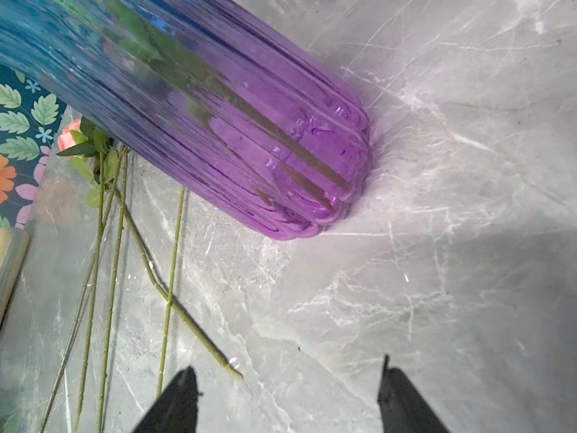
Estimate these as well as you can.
| the thin green stem at pixel (171, 302) depth | 302 millimetres |
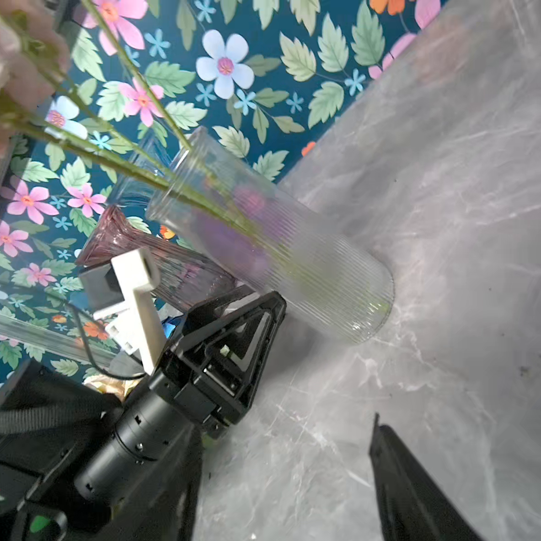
| the vase at pixel (234, 216) depth | 216 millimetres |
